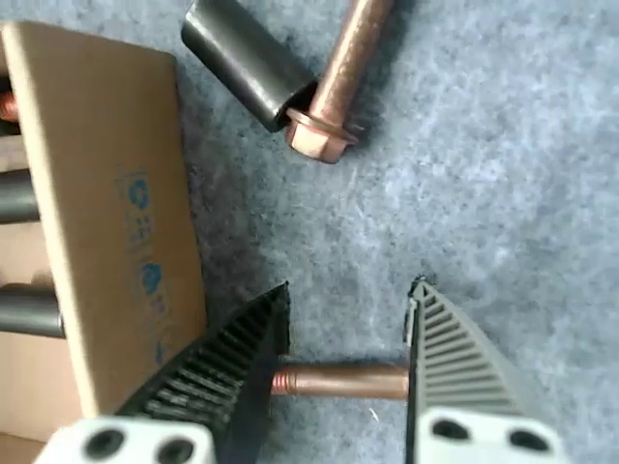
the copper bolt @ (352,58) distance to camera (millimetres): 107
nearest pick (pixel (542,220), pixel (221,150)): pixel (542,220)
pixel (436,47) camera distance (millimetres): 111
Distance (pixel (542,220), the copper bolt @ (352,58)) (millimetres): 64
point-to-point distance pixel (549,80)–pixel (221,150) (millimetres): 90
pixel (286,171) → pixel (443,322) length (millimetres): 61
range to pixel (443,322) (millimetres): 105
